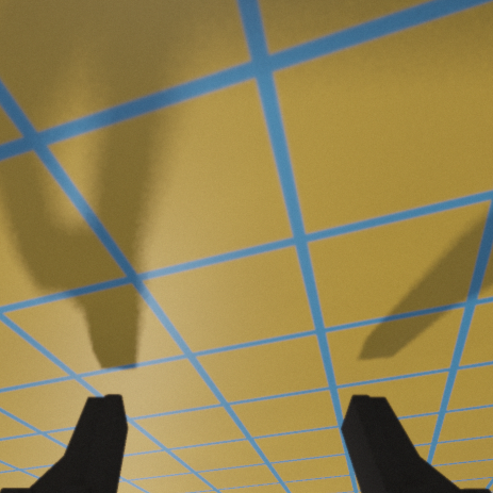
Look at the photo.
can u tell if the point at <196, 364> is left or right of gripper Answer: left
To have my jaws aim straight at the point at <277, 342>, which way in my camera view: up or down? Answer: up
Looking at the image, how far left or right of the fingertips is the point at <277, 342>? In centimetres, please. Positive means right. Answer: 1.2
Teleop check: in the wrist view, should I jog up or down to line up with the point at <196, 364>, and how far? In centimetres, please. Use signs: + is down. Answer: -1.1
how far ahead of the gripper tips is the point at <277, 342> along its axis
In centimetres, please. Answer: 0.6
In gripper-forward terms, how far away is the point at <196, 364> from the tips? In centimetres, please. Answer: 0.8
